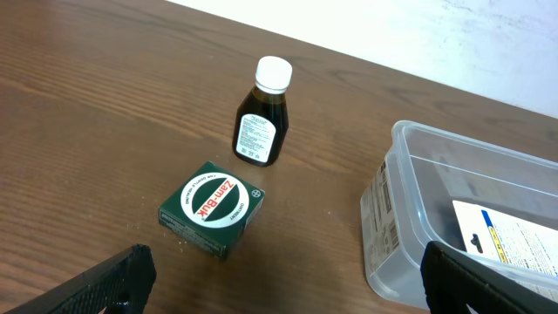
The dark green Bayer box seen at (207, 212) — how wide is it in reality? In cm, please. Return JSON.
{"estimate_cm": 6.3}
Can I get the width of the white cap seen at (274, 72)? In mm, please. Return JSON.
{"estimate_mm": 29}
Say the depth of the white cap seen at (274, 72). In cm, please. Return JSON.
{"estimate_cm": 24.1}
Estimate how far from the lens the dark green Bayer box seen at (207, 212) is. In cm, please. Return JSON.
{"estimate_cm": 22.9}
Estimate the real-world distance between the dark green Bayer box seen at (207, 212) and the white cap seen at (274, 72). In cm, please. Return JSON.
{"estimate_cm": 12.9}
